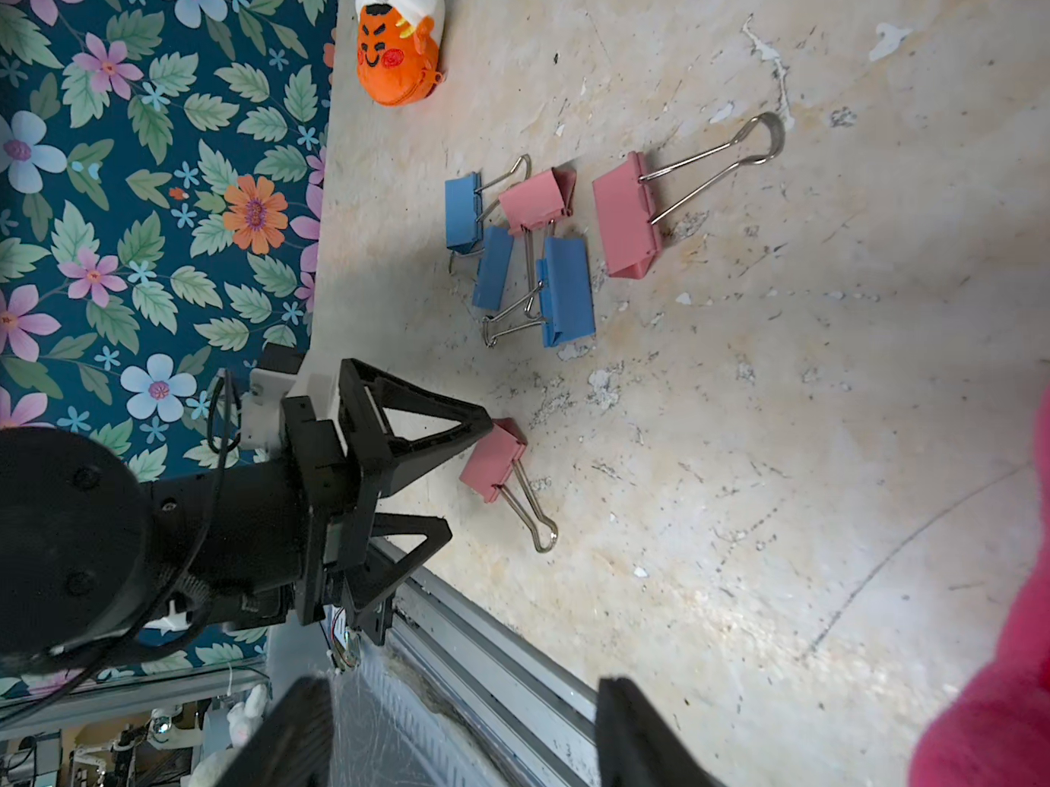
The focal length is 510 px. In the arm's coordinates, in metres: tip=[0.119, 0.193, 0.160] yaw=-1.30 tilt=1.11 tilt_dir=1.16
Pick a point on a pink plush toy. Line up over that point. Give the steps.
Pink plush toy: at (1005, 775)
Spot straight below the gripper: (835, 608)
Error right in the picture ≈ 0.053 m
Error up in the picture ≈ -0.012 m
Picture right, in the arm's axes = (cos(yaw), sin(yaw)) = (cos(-1.30), sin(-1.30)) = (0.267, -0.964)
Picture up, in the arm's axes = (-sin(yaw), cos(yaw)) = (0.964, 0.267)
Move = error right × picture right + error up × picture up = 0.053 × (0.267, -0.964) + (-0.012) × (0.964, 0.267) = (0.003, -0.054) m
New position = tip + move = (0.119, 0.193) + (0.003, -0.054) = (0.122, 0.139) m
Length of the move = √(0.003² + (-0.054)²) = 0.054 m
Lined up already (within 0.02 m)? 0.054 ≥ 0.02, so no
